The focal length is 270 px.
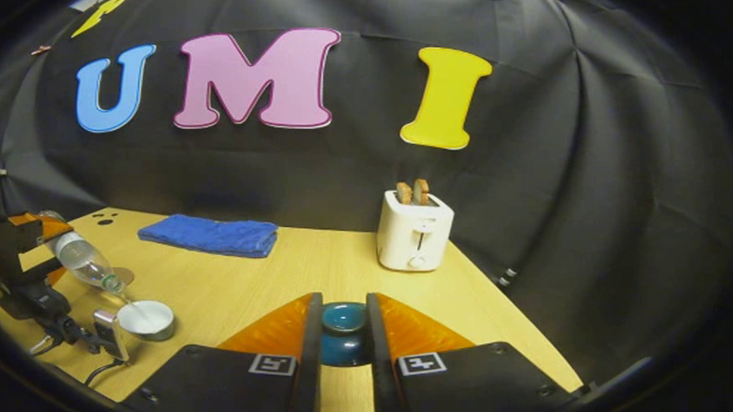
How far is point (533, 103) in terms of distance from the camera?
533 millimetres

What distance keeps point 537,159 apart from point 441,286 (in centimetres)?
45.5

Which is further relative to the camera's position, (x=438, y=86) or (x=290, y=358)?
(x=438, y=86)

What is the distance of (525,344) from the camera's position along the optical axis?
0.30 metres

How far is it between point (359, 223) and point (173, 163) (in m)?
0.55

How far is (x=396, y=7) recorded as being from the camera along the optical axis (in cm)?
43.9

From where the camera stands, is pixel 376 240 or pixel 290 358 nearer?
pixel 290 358

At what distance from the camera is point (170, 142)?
0.53 meters

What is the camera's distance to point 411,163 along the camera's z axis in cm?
62.9

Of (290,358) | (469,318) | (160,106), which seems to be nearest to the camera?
(290,358)

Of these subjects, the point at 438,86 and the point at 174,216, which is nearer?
the point at 438,86

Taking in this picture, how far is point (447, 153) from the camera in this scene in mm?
610

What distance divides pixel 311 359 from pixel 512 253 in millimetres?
793

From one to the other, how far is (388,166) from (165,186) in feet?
2.03

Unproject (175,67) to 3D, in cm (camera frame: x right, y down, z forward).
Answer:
(-46.1, -39.1, 43.9)

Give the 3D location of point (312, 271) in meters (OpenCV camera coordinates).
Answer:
(-0.107, 0.151, 0.510)

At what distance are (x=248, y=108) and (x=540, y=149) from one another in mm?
740

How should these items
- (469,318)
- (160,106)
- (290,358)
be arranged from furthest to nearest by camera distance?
(160,106), (469,318), (290,358)

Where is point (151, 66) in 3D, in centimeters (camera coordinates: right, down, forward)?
(-53.9, -40.9, 41.3)

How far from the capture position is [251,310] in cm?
36.0

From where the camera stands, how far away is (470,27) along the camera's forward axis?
1.501 feet

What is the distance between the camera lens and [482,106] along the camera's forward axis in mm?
548

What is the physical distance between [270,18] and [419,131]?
1.537 feet
